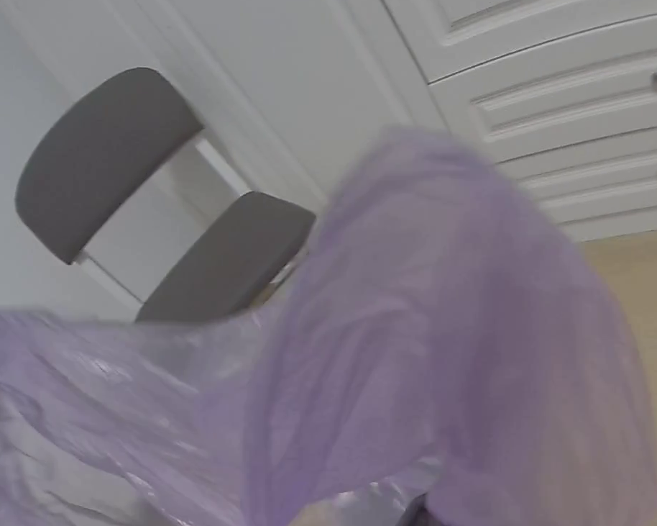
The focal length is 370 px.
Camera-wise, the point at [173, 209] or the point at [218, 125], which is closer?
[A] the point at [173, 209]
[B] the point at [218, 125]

B

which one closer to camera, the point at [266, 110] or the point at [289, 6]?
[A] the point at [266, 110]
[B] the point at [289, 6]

B

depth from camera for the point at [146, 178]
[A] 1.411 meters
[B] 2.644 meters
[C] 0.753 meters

C

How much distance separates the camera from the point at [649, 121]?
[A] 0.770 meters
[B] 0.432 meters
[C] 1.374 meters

B

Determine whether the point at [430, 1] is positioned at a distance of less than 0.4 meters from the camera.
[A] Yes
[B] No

B

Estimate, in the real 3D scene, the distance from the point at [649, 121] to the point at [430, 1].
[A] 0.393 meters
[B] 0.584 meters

A

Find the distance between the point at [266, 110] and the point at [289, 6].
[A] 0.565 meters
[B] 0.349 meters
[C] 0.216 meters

C

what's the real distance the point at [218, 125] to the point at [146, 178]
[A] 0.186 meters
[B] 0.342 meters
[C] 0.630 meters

A

